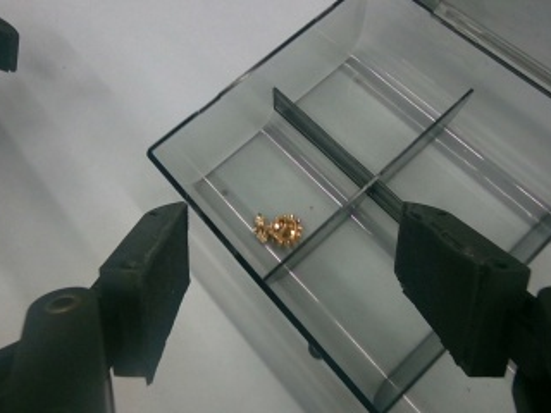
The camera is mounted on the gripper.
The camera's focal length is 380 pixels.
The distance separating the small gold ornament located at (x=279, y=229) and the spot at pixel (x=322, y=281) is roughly 0.029 m.
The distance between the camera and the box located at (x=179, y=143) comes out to 0.143 m.
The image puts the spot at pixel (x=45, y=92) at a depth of 0.201 m.
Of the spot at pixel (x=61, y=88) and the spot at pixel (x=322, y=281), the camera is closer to the spot at pixel (x=322, y=281).
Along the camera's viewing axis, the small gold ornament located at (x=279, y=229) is 0.164 m out.
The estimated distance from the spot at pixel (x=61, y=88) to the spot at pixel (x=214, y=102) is 0.116 m.
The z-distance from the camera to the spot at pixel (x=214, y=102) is 0.141 m.
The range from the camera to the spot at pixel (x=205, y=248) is 0.169 m.
